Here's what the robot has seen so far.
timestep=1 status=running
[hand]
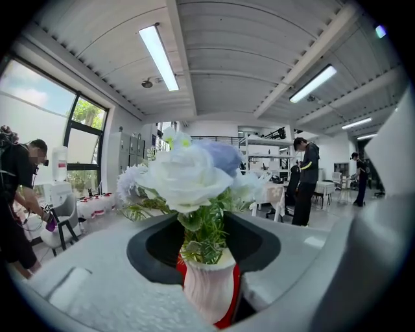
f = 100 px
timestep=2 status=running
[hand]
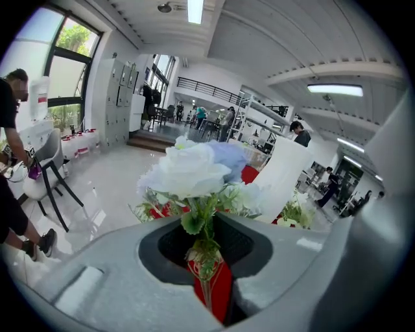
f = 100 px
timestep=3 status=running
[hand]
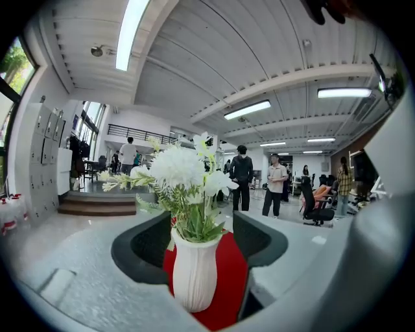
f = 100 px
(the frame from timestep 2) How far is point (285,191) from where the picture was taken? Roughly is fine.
0.1 meters
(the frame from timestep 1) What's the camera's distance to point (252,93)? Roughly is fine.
2.0 meters
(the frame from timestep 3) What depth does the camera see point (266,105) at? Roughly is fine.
1.7 meters
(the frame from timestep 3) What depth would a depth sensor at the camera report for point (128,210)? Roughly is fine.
1.7 meters
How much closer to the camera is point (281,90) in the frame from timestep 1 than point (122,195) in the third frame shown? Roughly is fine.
0.7 meters
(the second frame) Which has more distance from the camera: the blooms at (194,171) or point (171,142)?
Point (171,142)
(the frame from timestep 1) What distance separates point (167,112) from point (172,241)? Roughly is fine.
3.6 meters
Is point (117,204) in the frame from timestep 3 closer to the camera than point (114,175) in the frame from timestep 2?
No
